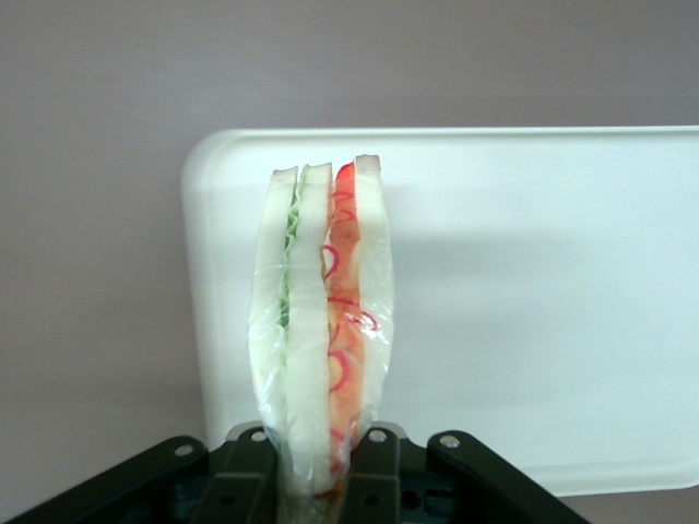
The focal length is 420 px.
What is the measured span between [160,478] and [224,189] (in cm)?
19.1

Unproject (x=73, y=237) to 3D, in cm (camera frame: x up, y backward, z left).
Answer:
(1.9, -26.4, 17.5)

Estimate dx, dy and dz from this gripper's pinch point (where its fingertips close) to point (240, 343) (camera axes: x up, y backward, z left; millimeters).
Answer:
(2, -120, 63)

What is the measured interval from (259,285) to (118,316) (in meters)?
0.201

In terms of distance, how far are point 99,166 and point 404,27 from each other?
0.202 m

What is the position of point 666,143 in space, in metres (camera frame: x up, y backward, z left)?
(0.081, -0.276, -0.206)

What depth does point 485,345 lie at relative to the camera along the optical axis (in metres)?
0.298

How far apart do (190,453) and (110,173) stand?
0.690ft

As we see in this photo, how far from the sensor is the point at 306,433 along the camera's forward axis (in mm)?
107

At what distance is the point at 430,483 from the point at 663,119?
0.947 feet

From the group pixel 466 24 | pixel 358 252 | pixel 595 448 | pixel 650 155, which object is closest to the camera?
pixel 358 252

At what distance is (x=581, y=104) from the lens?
0.267 meters

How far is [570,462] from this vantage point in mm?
324

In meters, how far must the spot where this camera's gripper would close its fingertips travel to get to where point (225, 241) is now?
0.144

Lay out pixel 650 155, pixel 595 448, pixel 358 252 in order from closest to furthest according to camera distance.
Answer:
pixel 358 252
pixel 650 155
pixel 595 448

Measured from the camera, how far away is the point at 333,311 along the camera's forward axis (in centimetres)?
11.8

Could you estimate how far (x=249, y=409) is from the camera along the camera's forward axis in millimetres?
294

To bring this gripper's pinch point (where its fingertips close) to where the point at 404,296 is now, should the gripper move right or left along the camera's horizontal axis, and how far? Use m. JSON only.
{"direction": "right", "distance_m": 0.047}

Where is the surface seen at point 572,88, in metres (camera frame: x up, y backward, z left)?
(0.113, -0.265, -0.139)

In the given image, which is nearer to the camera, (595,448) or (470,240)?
(470,240)

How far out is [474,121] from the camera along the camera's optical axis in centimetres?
26.5

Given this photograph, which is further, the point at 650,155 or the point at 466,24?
the point at 650,155

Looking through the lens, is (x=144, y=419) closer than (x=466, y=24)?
No

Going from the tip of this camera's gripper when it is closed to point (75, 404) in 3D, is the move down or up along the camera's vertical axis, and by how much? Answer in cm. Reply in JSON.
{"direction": "down", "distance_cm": 4.2}

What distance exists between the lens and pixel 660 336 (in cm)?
30.6

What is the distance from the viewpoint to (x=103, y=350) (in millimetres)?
282
